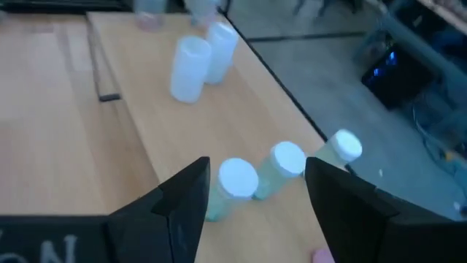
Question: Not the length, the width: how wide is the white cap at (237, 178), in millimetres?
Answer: 27

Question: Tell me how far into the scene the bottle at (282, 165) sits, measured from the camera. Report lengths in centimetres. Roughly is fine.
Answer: 17

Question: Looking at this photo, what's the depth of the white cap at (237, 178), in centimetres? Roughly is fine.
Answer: 15

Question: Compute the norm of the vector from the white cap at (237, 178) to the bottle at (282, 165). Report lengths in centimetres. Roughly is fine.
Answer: 4

